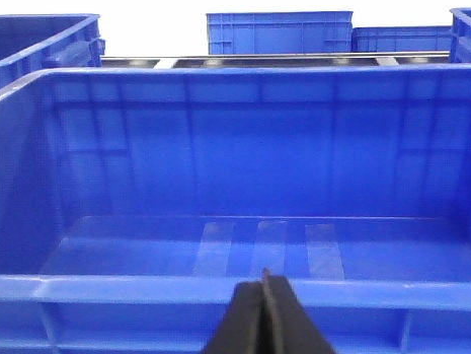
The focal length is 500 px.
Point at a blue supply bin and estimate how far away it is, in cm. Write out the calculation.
Location: (237, 33)
Endpoints: (208, 34), (351, 31)
Size in pixels = sqrt((351 - 208)**2 + (34 - 31)**2) = 143 px
Actual size ~ 42.1 cm
Depth = focal length * actual size / size in pixels = 500 * 42.1 / 143 = 147.2 cm
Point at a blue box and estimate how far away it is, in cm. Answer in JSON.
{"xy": [403, 39], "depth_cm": 179.4}
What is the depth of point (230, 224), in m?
0.519
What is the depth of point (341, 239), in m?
0.492
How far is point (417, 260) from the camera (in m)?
0.463
